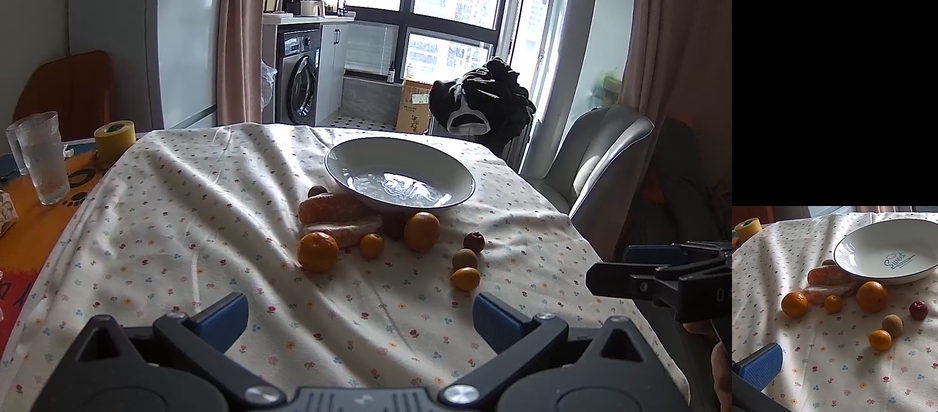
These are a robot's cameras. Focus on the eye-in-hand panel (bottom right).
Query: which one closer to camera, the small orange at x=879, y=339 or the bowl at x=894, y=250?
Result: small orange
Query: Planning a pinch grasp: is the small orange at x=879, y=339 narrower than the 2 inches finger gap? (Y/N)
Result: Y
